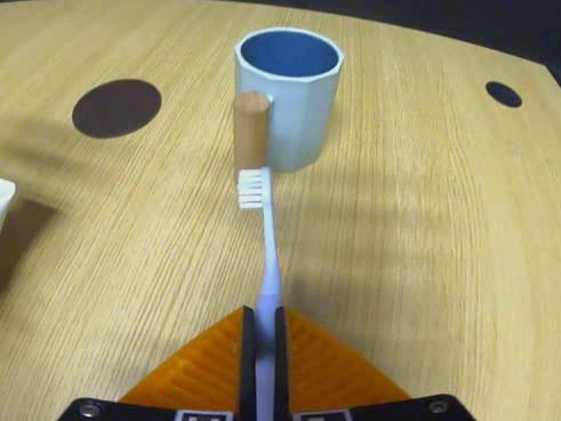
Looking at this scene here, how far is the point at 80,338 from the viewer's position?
0.191m

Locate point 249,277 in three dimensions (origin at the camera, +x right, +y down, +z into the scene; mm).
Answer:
(-19, 49, 230)

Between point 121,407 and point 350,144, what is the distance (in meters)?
0.279

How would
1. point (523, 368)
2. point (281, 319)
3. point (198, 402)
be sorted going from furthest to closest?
point (523, 368), point (281, 319), point (198, 402)

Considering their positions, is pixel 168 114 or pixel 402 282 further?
pixel 168 114

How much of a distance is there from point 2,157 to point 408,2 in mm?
546

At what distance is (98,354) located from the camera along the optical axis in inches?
7.42

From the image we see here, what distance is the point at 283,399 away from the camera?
3.53 inches

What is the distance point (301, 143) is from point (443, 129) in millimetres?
175

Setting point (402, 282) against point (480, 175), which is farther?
point (480, 175)

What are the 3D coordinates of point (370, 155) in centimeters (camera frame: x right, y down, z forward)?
(7.7, -5.2, 30.1)

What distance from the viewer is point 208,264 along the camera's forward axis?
23.2 cm

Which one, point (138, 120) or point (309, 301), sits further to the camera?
point (138, 120)

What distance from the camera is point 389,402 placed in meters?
0.088

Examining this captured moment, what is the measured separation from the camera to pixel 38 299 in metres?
0.200

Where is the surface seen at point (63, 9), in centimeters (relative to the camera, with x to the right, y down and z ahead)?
(-36.4, -36.7, 44.3)

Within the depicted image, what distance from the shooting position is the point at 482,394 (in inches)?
7.43

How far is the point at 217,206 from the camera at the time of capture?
0.844 feet

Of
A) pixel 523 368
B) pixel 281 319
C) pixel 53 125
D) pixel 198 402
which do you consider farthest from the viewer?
pixel 53 125

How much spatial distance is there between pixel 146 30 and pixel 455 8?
0.435 meters

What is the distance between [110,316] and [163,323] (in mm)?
35

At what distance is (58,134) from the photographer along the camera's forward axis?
286mm

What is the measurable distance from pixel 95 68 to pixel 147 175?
0.202 m
